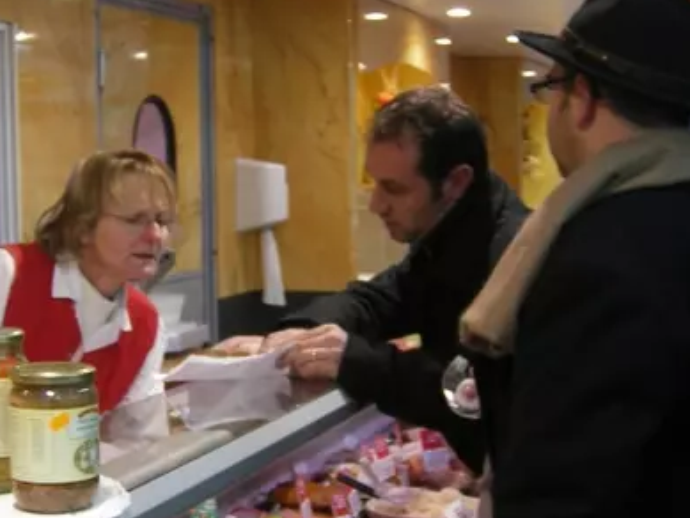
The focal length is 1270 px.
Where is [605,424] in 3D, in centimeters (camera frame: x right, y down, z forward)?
(32, 21, 159)

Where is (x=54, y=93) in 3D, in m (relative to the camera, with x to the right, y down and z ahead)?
(-1.47, -0.84, 6.33)

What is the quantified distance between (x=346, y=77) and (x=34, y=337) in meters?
6.01

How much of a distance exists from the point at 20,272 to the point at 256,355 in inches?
24.8

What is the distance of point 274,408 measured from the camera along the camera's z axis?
233cm

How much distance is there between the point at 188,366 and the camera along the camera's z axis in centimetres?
247

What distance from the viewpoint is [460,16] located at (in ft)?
34.1

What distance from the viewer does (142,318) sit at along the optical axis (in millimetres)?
2975

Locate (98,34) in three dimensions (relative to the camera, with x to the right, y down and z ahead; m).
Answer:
(-1.32, -1.20, 6.74)

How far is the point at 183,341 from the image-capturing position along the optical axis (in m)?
7.77

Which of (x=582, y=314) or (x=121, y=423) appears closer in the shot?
(x=582, y=314)

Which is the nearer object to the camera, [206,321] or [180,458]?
[180,458]

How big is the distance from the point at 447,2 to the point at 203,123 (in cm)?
240

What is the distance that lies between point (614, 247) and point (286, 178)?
7143 millimetres

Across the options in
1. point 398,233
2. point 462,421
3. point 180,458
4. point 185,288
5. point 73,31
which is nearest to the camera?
point 180,458

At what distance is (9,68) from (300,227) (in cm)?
321

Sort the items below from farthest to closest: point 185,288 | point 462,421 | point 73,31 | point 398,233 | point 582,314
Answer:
point 185,288
point 73,31
point 398,233
point 462,421
point 582,314

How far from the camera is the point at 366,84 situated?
353 inches

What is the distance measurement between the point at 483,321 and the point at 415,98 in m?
0.97

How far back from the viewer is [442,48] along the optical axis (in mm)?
11683

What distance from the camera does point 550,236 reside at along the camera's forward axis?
5.67 feet

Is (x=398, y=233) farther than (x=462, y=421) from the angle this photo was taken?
Yes

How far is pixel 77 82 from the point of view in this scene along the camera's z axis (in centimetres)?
652
